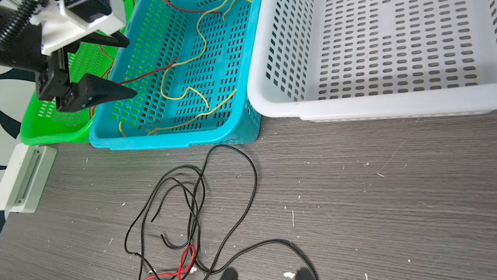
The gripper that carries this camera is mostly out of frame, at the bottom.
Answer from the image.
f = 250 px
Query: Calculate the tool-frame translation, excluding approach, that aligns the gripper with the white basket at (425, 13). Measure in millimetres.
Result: It's 189 mm to the right and 78 mm up in the gripper's frame.
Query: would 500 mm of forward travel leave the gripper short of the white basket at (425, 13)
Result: Nope.
